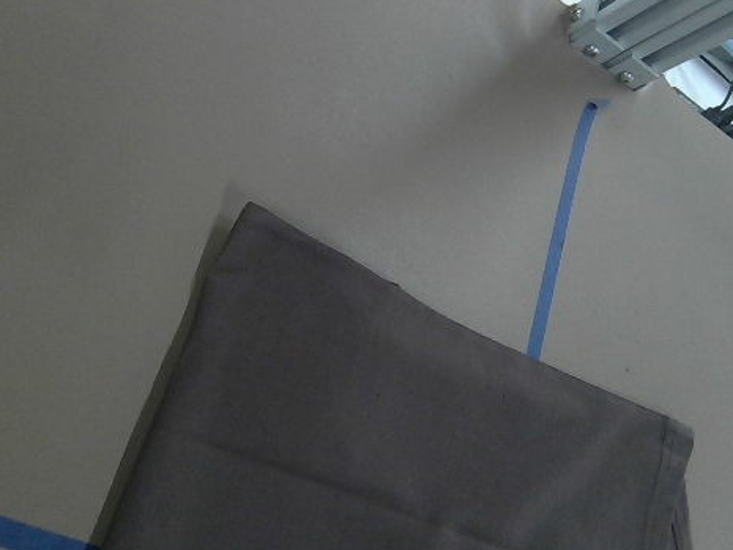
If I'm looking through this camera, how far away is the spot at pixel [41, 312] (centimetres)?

29.2

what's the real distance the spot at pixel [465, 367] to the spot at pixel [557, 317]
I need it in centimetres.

7.7

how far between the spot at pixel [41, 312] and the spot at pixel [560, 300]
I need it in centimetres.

28.8

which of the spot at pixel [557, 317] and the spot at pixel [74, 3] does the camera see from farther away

spot at pixel [557, 317]

